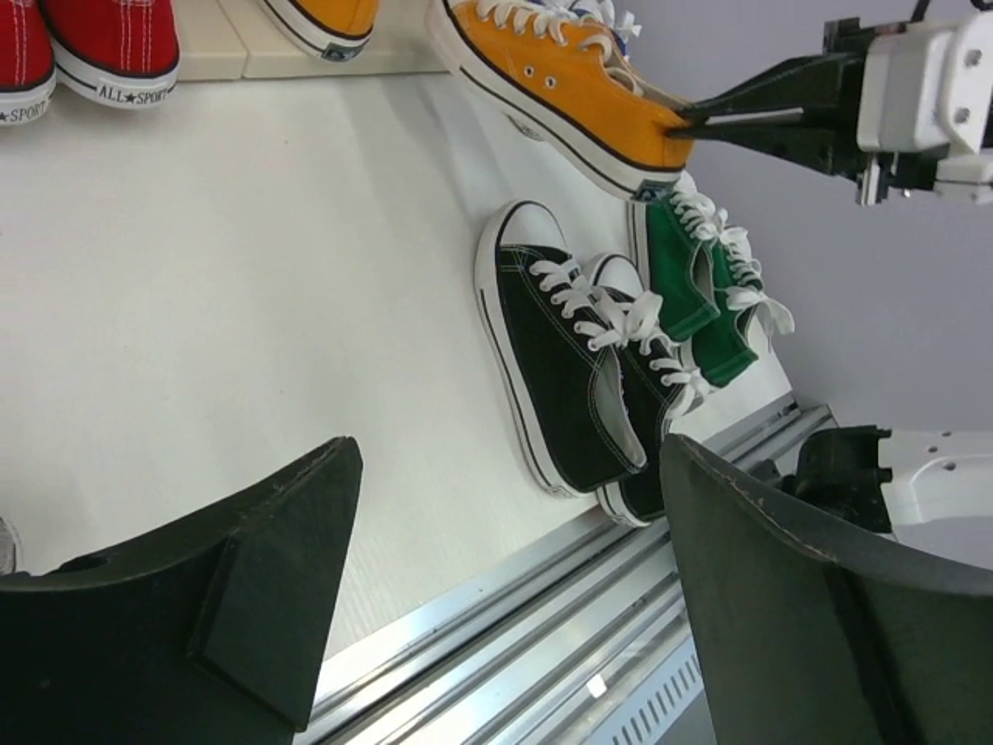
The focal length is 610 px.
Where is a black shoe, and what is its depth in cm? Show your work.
Location: (553, 345)
Edge pixels: (499, 363), (613, 328)
Size in the image = √((613 - 499)² + (363 - 328)²) = 119 px
Physical size ≈ 9.3 cm
Depth = focal length × physical size / size in the image = 610 × 9.3 / 119 = 47.7 cm
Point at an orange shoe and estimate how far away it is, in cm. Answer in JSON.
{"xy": [550, 65], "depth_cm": 39.8}
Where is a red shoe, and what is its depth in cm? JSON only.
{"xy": [115, 45], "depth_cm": 30.7}
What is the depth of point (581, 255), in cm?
60.7
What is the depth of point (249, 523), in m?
0.091
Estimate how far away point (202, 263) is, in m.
0.369
